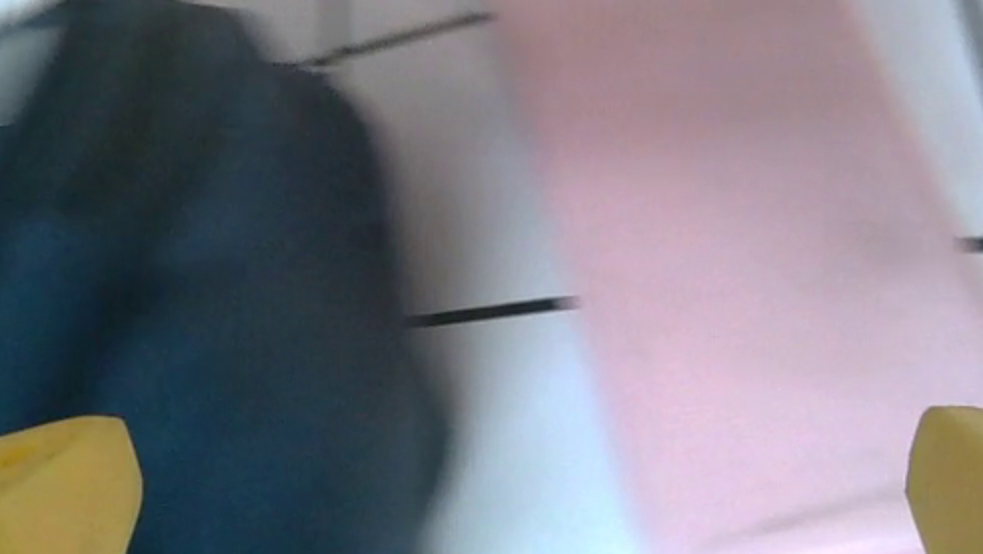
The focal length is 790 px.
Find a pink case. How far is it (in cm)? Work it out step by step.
Position in the image: (780, 295)
Opposite edges: (570, 258), (912, 140)
Apparent span = √((912 − 570)² + (258 − 140)²) = 362 px
Actual span ≈ 9.2 cm
Depth = focal length × actual span ÷ apparent span = 790 × 9.2 ÷ 362 = 20.1 cm
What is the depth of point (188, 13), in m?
0.187
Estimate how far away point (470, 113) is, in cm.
25.9
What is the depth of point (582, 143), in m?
0.219
